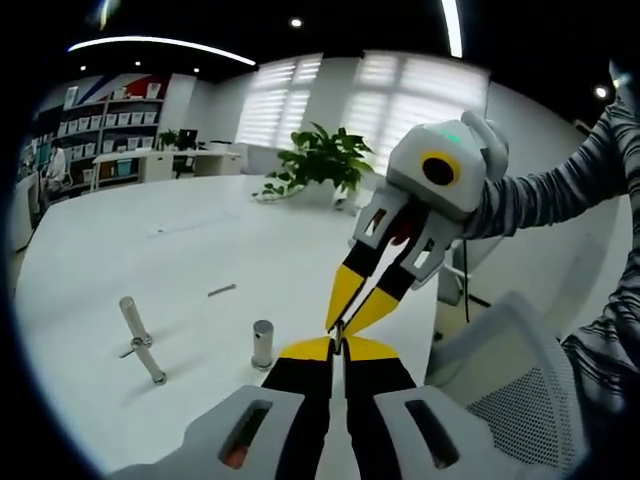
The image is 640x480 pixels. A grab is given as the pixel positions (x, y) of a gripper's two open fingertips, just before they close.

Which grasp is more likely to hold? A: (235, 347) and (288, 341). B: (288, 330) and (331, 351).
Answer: A

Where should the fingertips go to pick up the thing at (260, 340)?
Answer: [[242, 344], [282, 348]]

